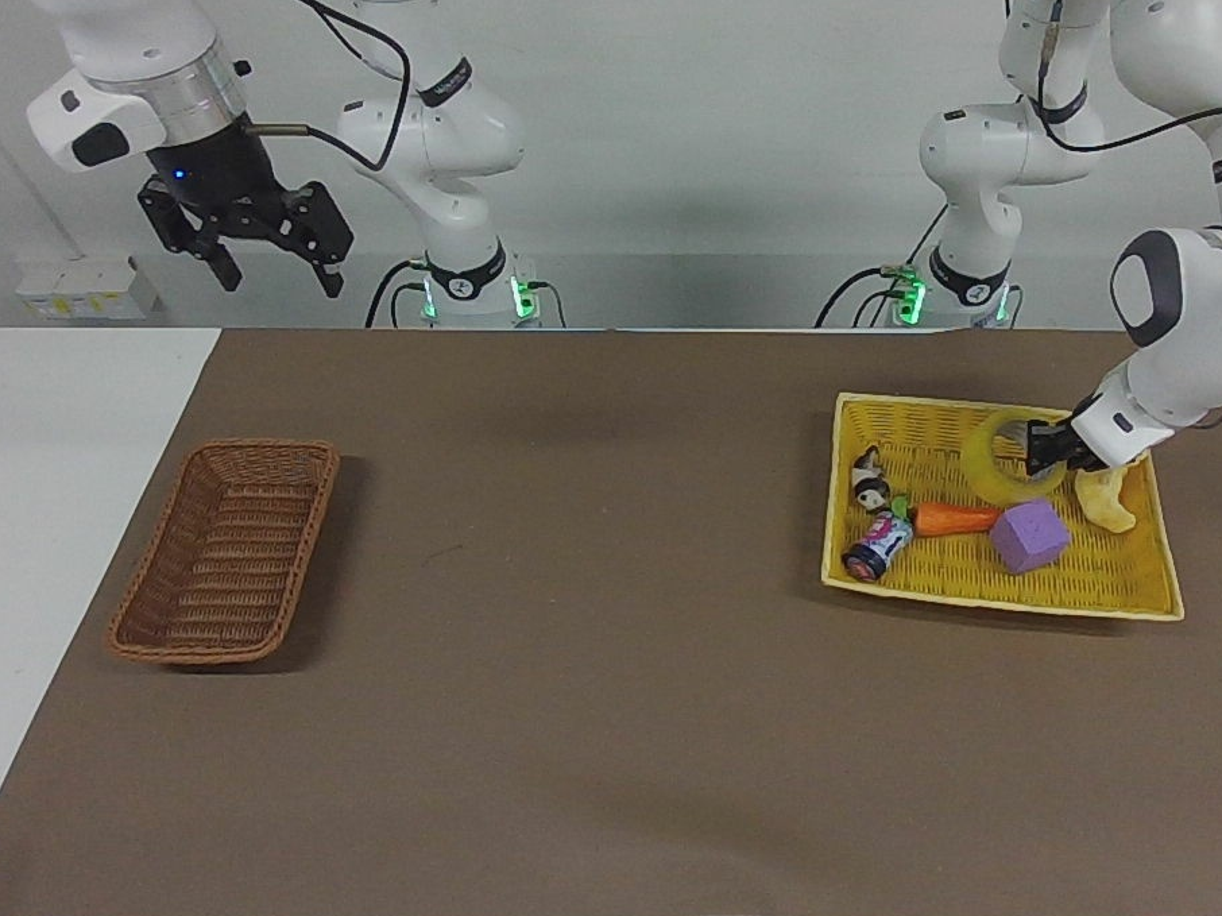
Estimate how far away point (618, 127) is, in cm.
165.9
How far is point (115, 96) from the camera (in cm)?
51.9
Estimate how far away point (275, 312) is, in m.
2.033
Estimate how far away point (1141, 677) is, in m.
0.926
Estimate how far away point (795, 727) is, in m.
0.891
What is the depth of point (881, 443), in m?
1.107
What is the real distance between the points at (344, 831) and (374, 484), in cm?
43.2
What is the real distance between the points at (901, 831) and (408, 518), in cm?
68.1
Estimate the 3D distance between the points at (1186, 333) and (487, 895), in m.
0.827
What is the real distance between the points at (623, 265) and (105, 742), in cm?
139.6
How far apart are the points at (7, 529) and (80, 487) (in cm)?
8.8
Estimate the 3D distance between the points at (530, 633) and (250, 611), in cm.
32.1
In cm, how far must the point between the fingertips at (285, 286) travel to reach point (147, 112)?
19.8
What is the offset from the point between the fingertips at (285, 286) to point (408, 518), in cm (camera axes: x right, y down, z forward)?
-1.1, 21.4, 33.0
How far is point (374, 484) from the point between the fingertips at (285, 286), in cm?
40.3
